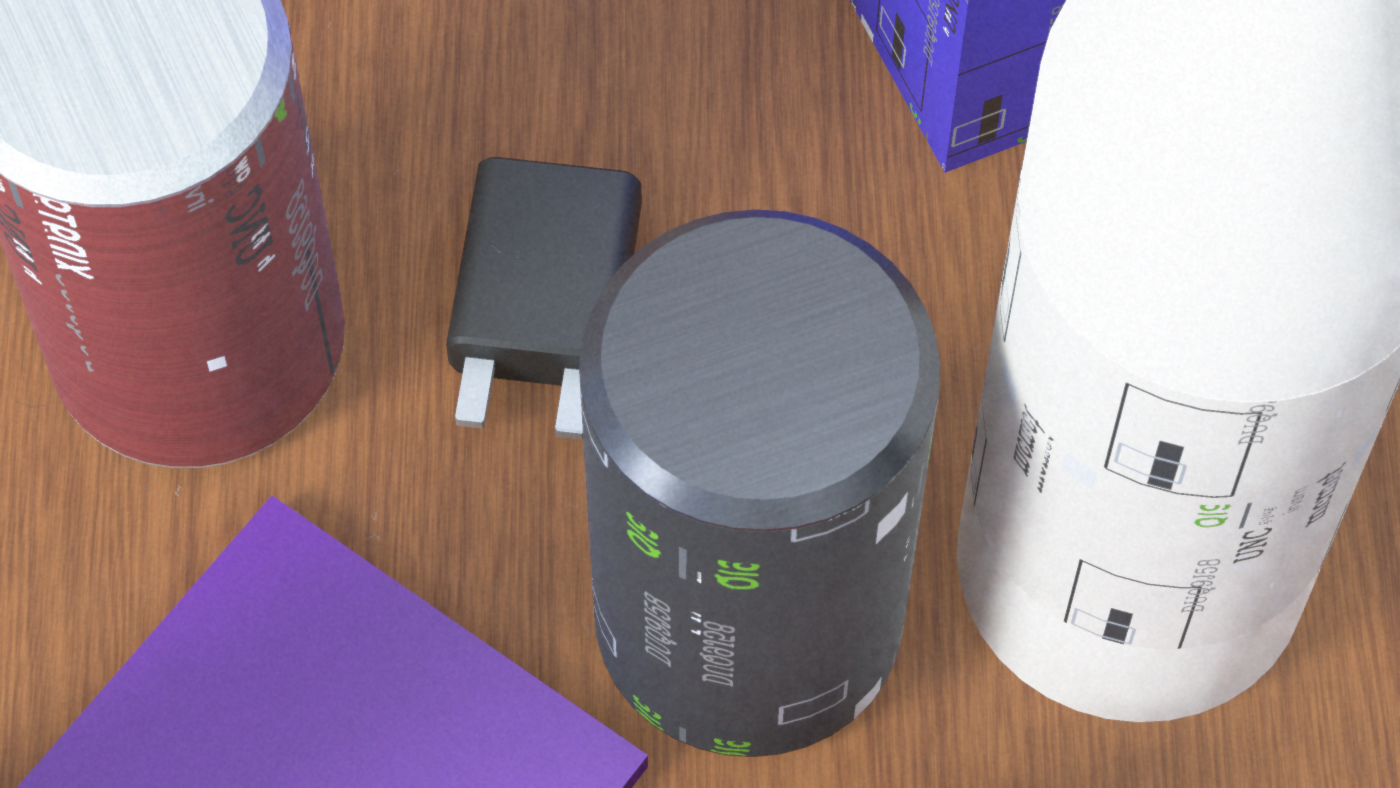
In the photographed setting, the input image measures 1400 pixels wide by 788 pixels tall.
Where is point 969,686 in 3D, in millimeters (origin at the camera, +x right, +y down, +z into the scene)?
(57, 62, 705)

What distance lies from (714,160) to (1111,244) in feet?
0.761

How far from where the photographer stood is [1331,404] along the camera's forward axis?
576 mm

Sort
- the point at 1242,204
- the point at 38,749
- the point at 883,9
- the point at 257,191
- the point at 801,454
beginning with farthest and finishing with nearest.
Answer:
the point at 883,9
the point at 38,749
the point at 257,191
the point at 801,454
the point at 1242,204

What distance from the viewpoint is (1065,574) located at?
651 millimetres

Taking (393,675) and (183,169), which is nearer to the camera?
(183,169)

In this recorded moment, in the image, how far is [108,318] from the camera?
0.663m

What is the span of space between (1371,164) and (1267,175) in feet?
0.054

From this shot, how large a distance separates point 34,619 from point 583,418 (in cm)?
16.3

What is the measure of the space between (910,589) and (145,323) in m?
0.174

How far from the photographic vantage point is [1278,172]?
0.520m

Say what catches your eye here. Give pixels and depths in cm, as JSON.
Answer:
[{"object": "can", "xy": [167, 222], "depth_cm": 63.1}]

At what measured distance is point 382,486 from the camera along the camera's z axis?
726 mm

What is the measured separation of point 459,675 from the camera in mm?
698

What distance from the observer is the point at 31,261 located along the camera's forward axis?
655 millimetres

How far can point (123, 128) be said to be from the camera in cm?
62.4

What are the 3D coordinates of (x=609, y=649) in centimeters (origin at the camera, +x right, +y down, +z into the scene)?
(-1.9, 5.3, 68.7)

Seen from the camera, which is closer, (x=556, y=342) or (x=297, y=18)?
(x=556, y=342)
